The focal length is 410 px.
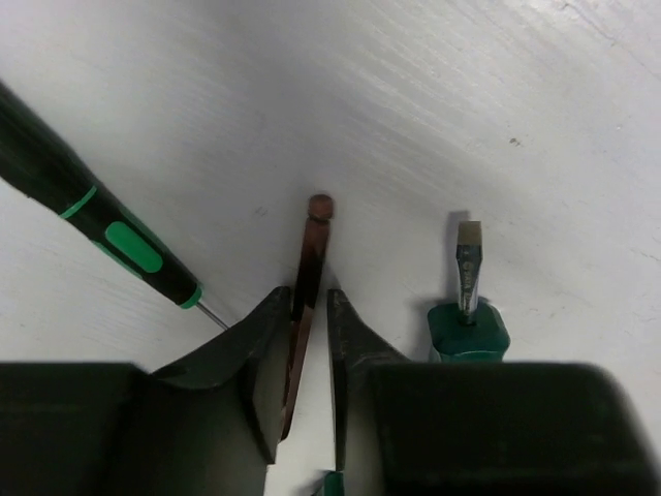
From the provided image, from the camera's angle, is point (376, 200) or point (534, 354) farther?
point (534, 354)

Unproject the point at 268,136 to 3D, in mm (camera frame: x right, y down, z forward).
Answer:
(-15, -31, 111)

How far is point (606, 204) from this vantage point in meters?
0.118

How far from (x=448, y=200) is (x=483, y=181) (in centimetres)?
1.1

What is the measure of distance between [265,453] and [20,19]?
0.117 metres

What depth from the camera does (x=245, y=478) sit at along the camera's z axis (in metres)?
0.077

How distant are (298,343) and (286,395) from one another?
0.122 feet

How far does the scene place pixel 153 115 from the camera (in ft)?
0.358

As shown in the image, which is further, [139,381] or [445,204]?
[445,204]

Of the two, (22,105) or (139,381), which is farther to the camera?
(22,105)

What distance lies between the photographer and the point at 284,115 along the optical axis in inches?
4.21

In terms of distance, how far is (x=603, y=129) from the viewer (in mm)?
104

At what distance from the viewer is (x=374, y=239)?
0.131 metres

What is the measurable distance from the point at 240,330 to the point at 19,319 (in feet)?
0.417

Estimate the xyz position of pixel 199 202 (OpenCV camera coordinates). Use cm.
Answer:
(-3.8, -1.6, 12.6)

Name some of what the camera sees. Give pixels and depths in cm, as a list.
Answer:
- dark hex key (313, 248): 13.1 cm
- stubby green screwdriver (468, 310): 13.4 cm
- thin green-tipped screwdriver (103, 221): 12.0 cm

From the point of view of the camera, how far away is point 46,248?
14.2 cm

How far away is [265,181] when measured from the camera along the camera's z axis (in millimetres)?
120
